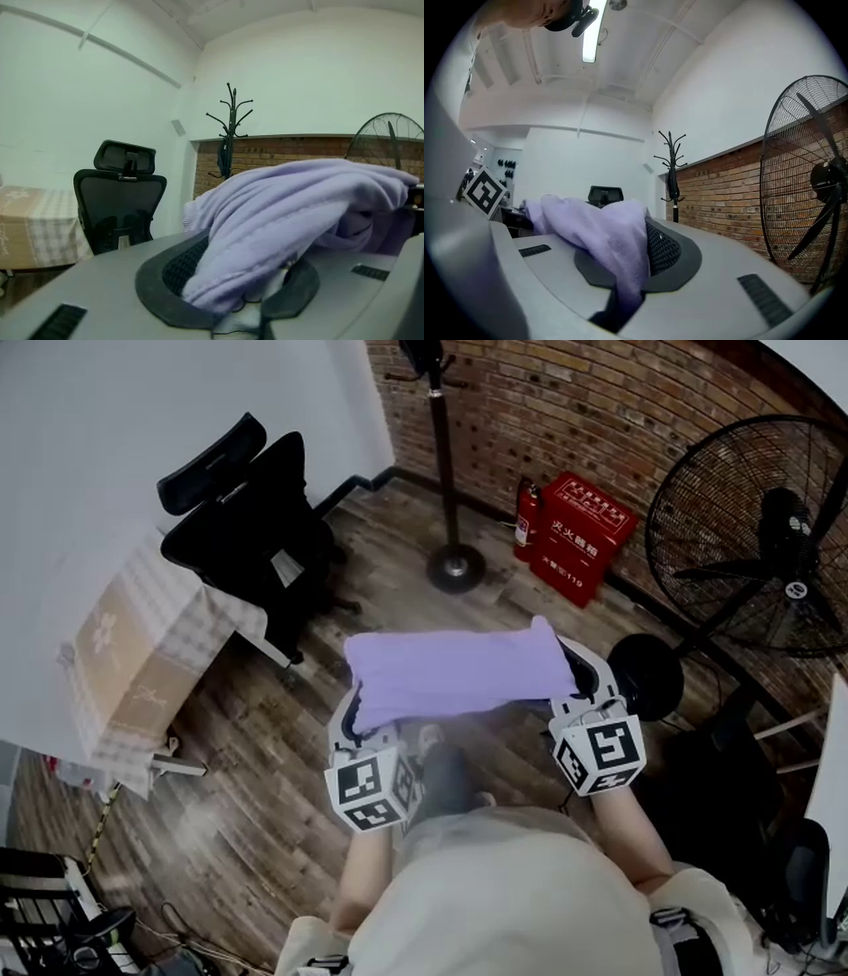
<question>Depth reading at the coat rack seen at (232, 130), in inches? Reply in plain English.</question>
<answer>37.7 in, roughly.</answer>
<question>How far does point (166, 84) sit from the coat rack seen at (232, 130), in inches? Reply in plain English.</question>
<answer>Roughly 45.2 in in a straight line.</answer>
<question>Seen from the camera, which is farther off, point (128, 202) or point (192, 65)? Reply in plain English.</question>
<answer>Looks like point (192, 65).</answer>
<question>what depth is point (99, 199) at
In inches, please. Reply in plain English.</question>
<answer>22.1 in, roughly.</answer>
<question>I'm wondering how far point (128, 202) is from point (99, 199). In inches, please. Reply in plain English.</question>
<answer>Around 6.3 in, point to point.</answer>
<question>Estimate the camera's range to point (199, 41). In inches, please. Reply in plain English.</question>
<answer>That's 64.2 in.</answer>
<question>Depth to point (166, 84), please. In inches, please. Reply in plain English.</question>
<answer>That's 57.0 in.</answer>
